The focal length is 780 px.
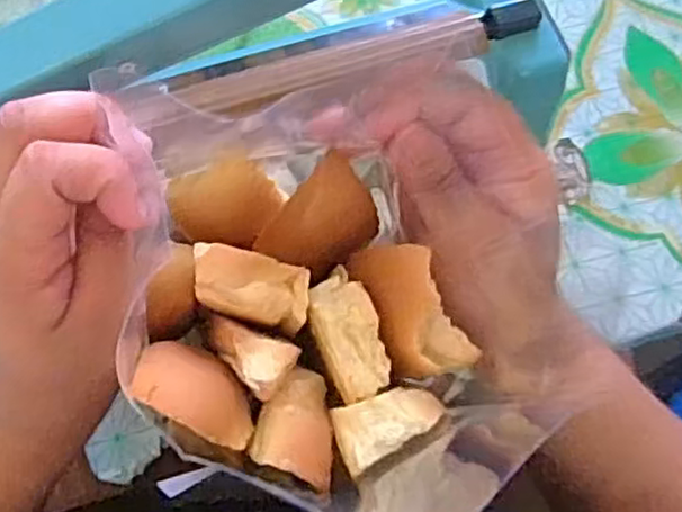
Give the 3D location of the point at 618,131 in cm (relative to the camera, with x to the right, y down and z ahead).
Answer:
(15.1, -7.4, 46.3)

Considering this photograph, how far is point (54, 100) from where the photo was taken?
0.726ft

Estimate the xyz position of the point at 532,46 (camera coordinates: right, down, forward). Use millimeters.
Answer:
(89, -102, 380)

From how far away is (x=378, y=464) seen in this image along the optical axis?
263mm

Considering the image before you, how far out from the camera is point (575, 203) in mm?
452

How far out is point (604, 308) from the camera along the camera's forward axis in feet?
1.452

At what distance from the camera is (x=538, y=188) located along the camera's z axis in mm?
281

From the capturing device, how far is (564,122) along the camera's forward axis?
1.522 feet

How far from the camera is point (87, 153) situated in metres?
0.216

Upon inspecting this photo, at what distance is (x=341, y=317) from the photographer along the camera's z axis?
272 millimetres

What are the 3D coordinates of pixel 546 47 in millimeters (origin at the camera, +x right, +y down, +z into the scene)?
(96, -102, 383)

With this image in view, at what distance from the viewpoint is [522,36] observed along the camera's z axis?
1.238 feet
